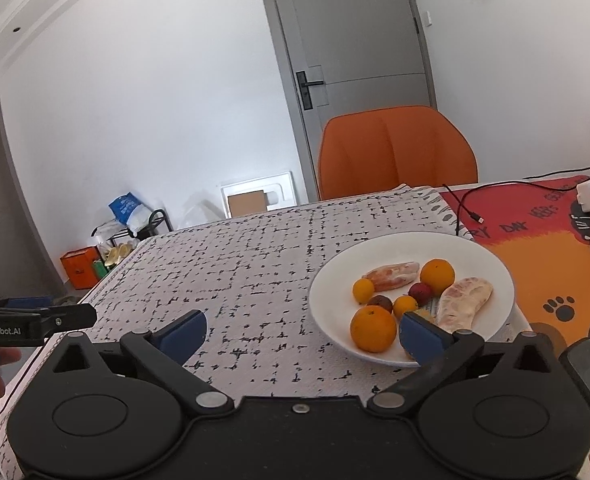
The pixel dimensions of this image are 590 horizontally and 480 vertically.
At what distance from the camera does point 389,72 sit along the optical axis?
1495 millimetres

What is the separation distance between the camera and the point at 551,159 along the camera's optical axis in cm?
65.7

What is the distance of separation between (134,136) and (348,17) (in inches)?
61.88

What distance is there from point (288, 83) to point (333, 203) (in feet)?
4.173

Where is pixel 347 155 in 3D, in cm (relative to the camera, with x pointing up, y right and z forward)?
(23.2, 14.4, 80.2)

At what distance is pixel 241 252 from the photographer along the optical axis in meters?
0.492

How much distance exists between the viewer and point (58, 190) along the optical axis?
1.971m

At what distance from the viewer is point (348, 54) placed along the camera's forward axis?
57.87 inches

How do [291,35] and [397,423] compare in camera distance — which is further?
[291,35]

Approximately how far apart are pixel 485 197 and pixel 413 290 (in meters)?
0.348

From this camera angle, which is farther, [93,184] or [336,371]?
[93,184]

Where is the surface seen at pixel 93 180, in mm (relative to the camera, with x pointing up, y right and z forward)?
(457, -1571, 1933)

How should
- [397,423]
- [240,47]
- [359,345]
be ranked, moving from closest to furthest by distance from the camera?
[397,423], [359,345], [240,47]

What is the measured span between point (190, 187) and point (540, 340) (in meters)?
2.053

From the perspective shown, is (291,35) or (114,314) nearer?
(114,314)

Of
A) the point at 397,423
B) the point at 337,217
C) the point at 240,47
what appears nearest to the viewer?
the point at 397,423

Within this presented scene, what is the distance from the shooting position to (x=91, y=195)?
198.5cm

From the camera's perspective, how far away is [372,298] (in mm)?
284

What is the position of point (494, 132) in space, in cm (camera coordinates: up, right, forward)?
(44.2, 81.4, 98.2)

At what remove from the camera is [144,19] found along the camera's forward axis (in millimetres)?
1405

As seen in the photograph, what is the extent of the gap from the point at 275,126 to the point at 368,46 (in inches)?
29.21

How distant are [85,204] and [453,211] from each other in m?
2.529

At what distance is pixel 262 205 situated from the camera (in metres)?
1.865
